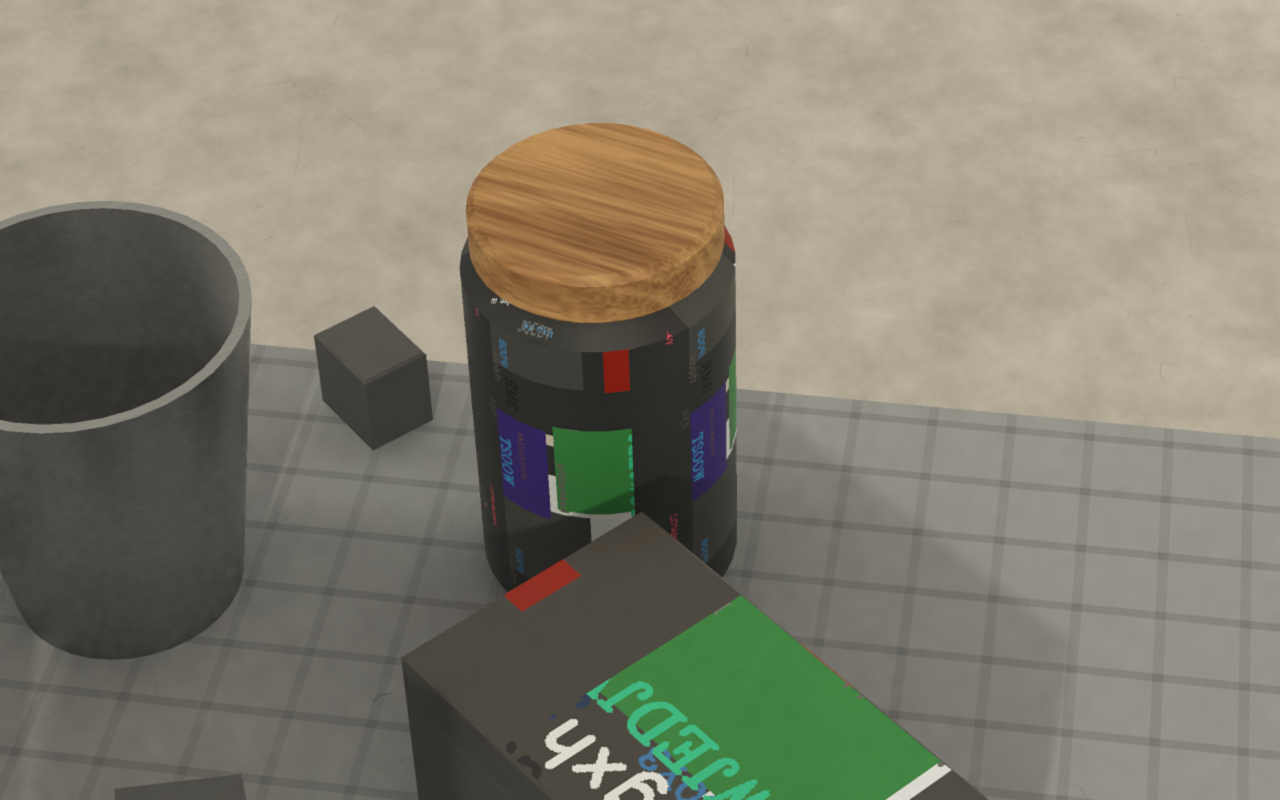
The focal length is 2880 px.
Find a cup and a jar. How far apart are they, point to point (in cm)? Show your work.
Cup: pixel (144, 479), depth ≈ 70.0 cm
Jar: pixel (600, 346), depth ≈ 68.2 cm
Difference across the image ≈ 11.6 cm
Depth difference = 70.0 - 68.2 = 1.8 cm
Straight-line distance = sqrt(difference across the image^2 + depth difference^2) = sqrt(11.6^2 + 1.8^2) = 11.7 cm
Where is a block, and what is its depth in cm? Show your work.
Position in the image: (373, 377)
Edge pixels: (346, 320), (402, 434)
Size in pixels = sqrt((402 - 346)^2 + (434 - 320)^2) = 127 px
Real size ≈ 3.6 cm
Depth = focal length * real size / size in pixels = 2880 * 3.6 / 127 = 81.6 cm
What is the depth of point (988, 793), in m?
0.71
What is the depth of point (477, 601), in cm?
76.4
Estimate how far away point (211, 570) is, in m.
0.74
